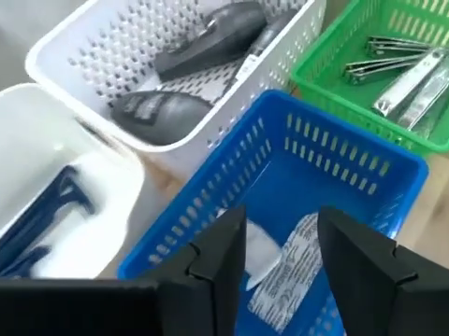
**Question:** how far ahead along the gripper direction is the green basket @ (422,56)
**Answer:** approximately 174 millimetres

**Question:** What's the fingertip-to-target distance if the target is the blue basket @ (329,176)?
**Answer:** approximately 127 millimetres

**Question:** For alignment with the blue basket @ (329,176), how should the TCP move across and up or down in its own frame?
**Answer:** right: 45 millimetres / down: 27 millimetres

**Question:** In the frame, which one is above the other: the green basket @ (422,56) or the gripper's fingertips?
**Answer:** the green basket @ (422,56)

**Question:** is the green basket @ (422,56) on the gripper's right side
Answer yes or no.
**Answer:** yes

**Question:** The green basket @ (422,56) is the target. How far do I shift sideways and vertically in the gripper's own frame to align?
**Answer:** right: 129 millimetres / up: 60 millimetres

